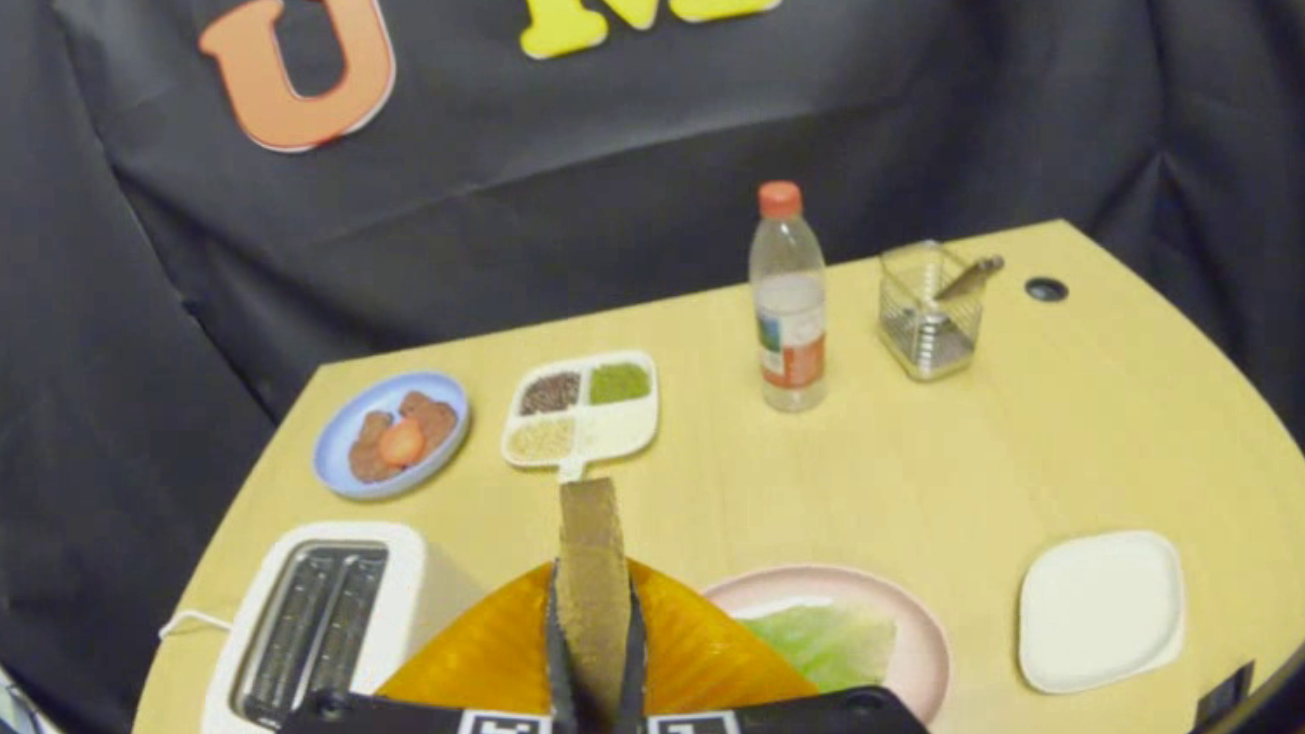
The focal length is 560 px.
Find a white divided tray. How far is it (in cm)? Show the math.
Pixel: (600, 433)
Edges: (502, 434), (657, 403)
Size in pixels = sqrt((657 - 502)^2 + (434 - 403)^2) = 158 px
Physical size: about 16.5 cm
Depth = focal length * physical size / size in pixels = 560 * 16.5 / 158 = 58.5 cm
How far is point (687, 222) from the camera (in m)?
0.796
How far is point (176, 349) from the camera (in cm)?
73.6
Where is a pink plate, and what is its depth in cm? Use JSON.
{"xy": [777, 586], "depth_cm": 32.8}
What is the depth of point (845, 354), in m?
0.555
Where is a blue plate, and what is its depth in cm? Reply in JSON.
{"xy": [429, 380], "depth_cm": 65.8}
